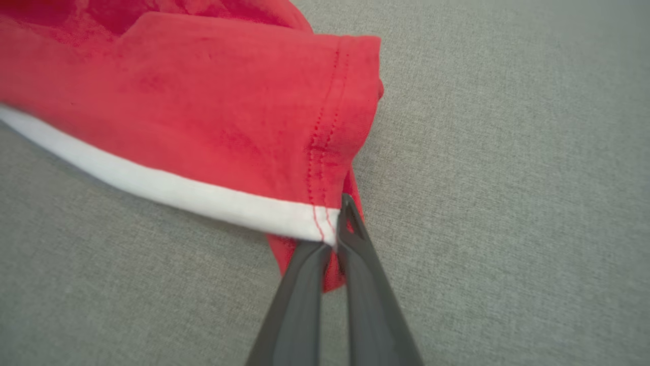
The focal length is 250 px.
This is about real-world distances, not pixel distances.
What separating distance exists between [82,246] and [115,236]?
20 millimetres

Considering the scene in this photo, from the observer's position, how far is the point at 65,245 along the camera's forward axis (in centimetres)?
13.3

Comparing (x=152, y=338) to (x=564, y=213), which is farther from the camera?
(x=564, y=213)

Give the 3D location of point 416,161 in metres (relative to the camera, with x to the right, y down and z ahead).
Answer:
(0.055, -0.013, 0.150)

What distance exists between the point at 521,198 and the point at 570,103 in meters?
0.103

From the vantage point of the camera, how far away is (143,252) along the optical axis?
0.130 meters

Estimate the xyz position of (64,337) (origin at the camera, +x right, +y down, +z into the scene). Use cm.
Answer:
(-13.3, 7.9, 11.9)

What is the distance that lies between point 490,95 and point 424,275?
0.138 meters

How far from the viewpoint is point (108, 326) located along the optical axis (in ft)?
0.392

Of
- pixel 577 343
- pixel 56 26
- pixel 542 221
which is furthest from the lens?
pixel 56 26

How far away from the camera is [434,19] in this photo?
220 mm

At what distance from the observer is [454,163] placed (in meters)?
0.150

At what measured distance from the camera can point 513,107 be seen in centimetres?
17.2

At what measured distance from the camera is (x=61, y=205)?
0.140 m

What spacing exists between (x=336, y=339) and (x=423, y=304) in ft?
0.146

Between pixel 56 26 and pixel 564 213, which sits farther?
pixel 56 26

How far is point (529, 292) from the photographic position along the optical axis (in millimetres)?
121
